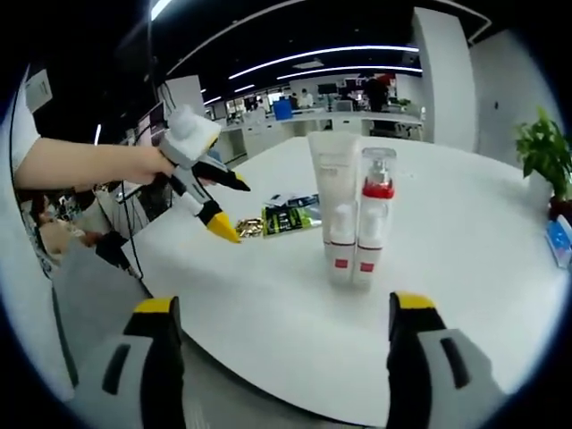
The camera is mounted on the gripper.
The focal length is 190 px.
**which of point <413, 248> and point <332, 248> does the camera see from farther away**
Point <413, 248>.

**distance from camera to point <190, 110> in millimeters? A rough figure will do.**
192mm.

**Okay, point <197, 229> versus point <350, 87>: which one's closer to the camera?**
Point <197, 229>.

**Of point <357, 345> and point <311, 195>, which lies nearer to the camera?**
Point <357, 345>.

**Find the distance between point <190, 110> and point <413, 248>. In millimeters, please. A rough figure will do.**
388mm.

